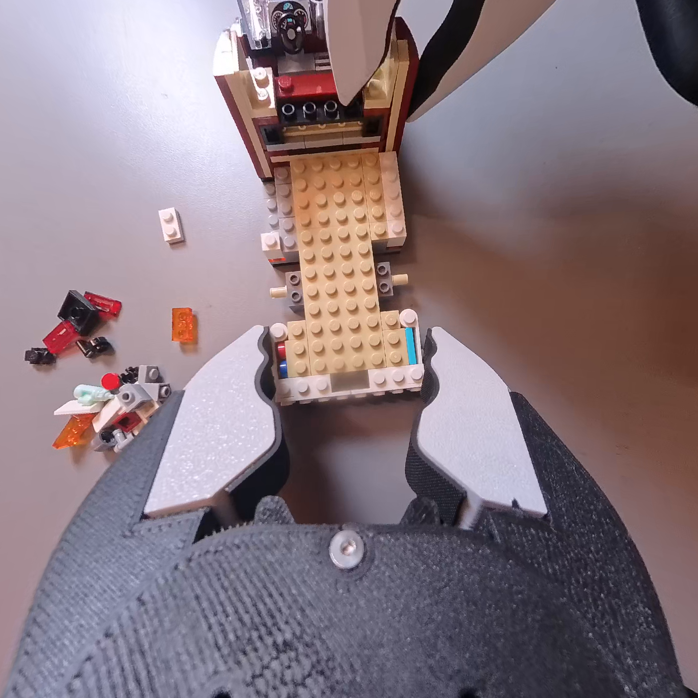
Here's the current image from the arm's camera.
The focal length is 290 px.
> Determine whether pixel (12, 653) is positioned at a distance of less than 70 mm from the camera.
nope
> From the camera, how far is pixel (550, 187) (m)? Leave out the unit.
0.152
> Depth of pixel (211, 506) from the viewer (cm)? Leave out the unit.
6.0
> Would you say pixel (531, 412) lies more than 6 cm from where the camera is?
yep
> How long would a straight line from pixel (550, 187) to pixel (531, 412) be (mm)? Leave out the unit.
134
